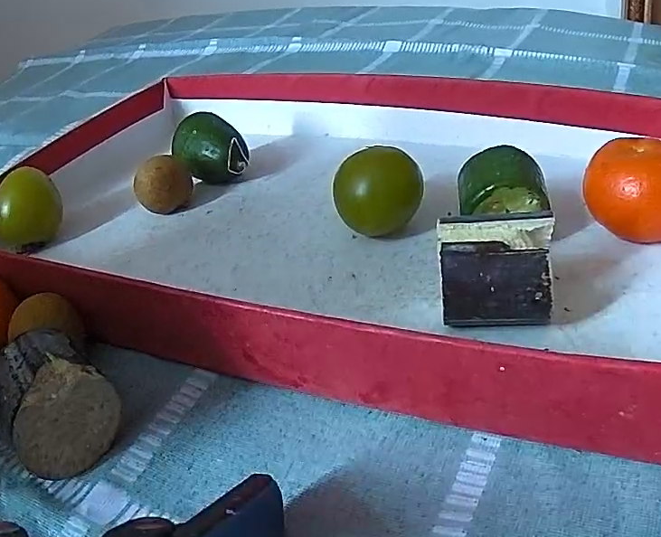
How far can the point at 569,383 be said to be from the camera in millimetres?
147

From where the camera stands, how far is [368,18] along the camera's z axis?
2.093ft

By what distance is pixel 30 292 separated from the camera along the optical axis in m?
0.234

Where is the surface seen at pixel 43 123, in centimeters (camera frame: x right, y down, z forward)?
(-22.7, -11.3, 48.7)

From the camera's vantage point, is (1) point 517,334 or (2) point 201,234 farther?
(2) point 201,234

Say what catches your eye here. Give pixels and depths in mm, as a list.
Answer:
- green fruit (26, 207): 286 mm
- brown ball (162, 184): 293 mm
- dark block (496, 281): 190 mm
- small orange (641, 189): 224 mm
- green chunk (501, 182): 232 mm

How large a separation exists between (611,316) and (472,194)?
0.068 meters

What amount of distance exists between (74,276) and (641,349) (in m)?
0.183

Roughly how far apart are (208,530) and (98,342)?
0.477 feet

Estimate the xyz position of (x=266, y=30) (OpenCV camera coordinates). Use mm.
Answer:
(-71, -235, 645)

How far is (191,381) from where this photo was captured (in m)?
0.209

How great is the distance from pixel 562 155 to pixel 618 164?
0.072 metres

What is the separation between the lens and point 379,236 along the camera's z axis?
0.868ft

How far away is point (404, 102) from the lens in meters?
0.333

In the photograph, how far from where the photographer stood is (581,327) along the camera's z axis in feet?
0.659

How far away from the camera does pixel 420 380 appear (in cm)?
16.6

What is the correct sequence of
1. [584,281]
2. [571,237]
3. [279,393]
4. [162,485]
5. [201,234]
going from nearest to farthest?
[162,485], [279,393], [584,281], [571,237], [201,234]

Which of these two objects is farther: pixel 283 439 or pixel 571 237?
pixel 571 237
